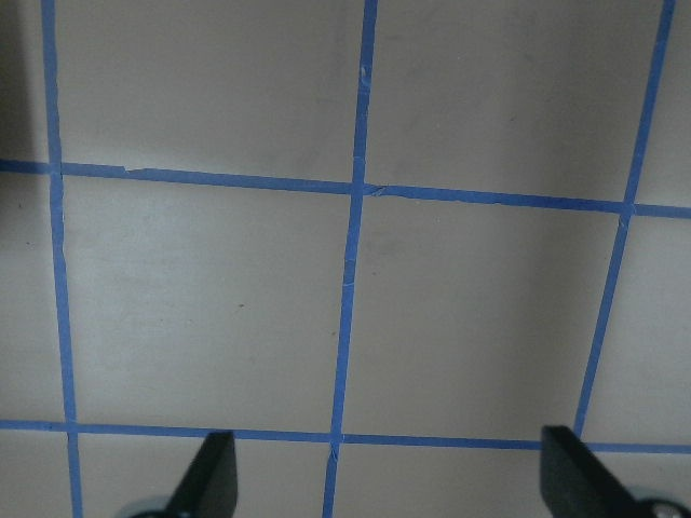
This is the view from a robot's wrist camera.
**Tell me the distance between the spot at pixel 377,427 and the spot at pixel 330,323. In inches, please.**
~4.6 inches

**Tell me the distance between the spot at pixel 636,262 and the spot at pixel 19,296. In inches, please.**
~21.4 inches

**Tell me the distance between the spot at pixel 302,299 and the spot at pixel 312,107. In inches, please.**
~6.4 inches

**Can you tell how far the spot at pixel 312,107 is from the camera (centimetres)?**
It's about 40.4 centimetres away.

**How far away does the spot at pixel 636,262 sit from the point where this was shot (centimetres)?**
About 45.2 centimetres.

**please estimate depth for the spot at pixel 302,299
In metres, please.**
It's 0.445 metres away.

